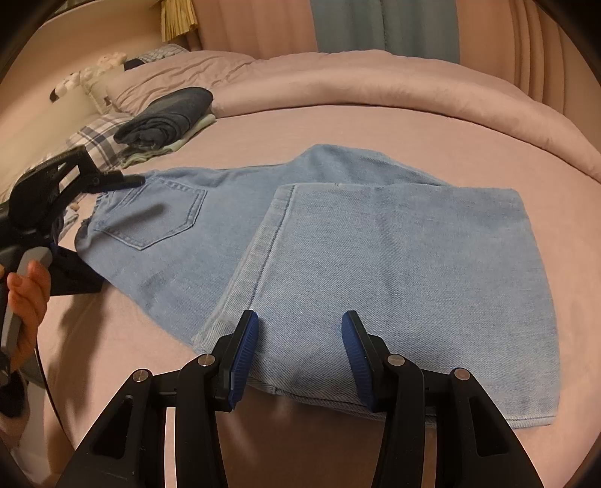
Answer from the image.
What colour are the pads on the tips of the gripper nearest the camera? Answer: Dark blue
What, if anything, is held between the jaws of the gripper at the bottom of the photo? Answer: Nothing is gripped between the jaws, which are open in front of a piece of folded denim.
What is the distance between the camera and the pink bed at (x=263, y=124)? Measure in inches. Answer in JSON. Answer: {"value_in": 15.0}
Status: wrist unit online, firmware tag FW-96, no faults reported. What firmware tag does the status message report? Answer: The status message reports firmware tag FW-96.
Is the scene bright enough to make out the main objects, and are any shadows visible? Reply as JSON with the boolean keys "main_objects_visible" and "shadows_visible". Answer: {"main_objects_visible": true, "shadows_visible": true}
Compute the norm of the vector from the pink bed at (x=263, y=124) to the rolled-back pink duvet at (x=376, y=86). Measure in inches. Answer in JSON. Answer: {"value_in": 9.3}
